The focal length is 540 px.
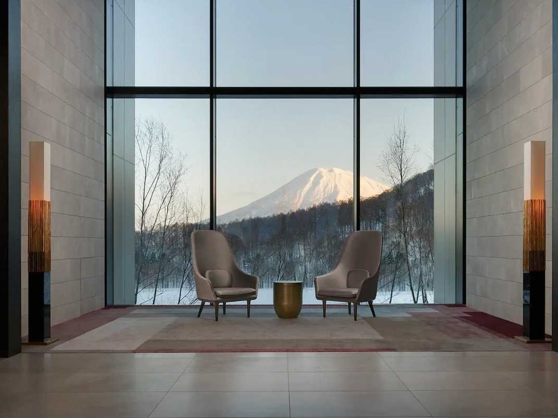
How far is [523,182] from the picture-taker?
5372 millimetres

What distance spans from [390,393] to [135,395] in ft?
4.67

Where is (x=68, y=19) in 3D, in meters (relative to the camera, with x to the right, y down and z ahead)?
(-2.34, -2.11, 6.04)

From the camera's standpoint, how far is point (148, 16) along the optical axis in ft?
23.7

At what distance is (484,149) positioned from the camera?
646cm

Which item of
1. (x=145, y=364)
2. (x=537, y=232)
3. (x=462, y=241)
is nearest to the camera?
(x=145, y=364)

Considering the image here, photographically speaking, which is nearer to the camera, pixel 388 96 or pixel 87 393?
pixel 87 393

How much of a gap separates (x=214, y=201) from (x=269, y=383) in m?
4.08

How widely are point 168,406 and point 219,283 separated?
3.40 meters

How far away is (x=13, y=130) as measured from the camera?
403 cm

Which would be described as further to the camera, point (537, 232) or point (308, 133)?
point (308, 133)

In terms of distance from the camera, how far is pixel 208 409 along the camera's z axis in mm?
2752

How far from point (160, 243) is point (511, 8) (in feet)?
16.4

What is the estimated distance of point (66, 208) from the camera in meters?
5.88

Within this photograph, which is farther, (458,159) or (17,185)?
(458,159)

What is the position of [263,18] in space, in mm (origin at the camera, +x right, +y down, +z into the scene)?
(-208, -2538, 7179)

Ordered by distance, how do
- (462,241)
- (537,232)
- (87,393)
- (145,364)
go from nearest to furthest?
1. (87,393)
2. (145,364)
3. (537,232)
4. (462,241)

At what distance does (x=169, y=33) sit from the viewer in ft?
23.5

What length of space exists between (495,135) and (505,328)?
2.26 meters

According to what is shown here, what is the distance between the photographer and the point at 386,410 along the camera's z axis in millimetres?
2703

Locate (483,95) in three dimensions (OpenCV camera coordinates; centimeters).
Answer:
(250, -138, 653)

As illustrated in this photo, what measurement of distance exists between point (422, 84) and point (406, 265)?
2.42 meters

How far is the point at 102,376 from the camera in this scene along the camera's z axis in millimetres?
3412
